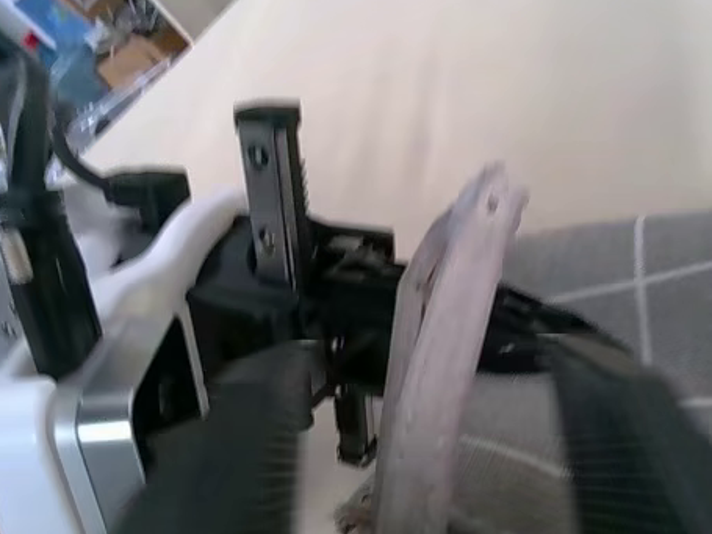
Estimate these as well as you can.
From where the picture was taken, pixel 157,277 is about 14.8 cm away.
Looking at pixel 125,324 and pixel 426,169, what sits nearer the lens is pixel 125,324.
From the camera's viewpoint, the farther of pixel 396,135 and pixel 165,423 is pixel 396,135.
The distance from the camera to pixel 271,147 is 14.7 cm.
